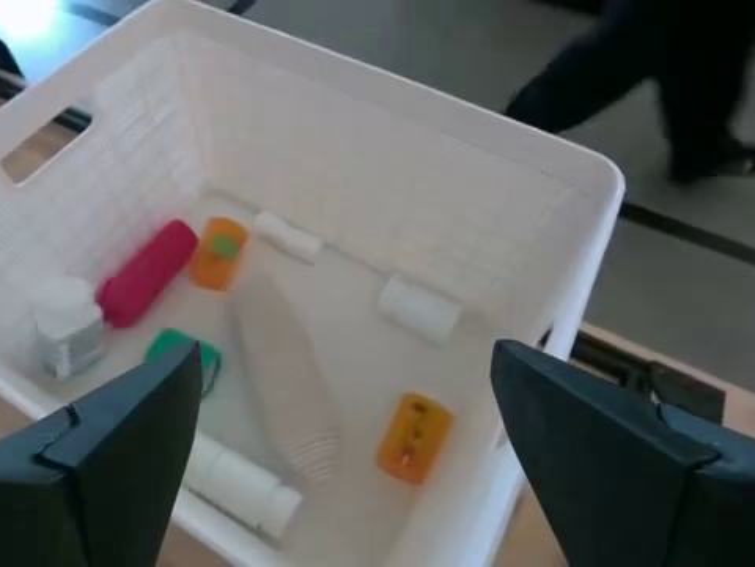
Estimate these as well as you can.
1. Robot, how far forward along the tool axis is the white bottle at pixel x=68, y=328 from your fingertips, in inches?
~10.9 inches
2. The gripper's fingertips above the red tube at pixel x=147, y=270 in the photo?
No
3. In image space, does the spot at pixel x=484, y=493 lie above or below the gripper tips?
Below
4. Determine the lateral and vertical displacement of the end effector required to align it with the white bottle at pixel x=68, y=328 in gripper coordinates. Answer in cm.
Left 20.9 centimetres, then down 12.3 centimetres
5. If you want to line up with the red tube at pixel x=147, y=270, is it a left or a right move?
Left
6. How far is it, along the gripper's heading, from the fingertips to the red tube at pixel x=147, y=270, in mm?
~352 millimetres
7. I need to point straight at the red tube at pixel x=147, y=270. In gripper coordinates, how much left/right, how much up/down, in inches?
Left 6.5 inches, then down 3.9 inches
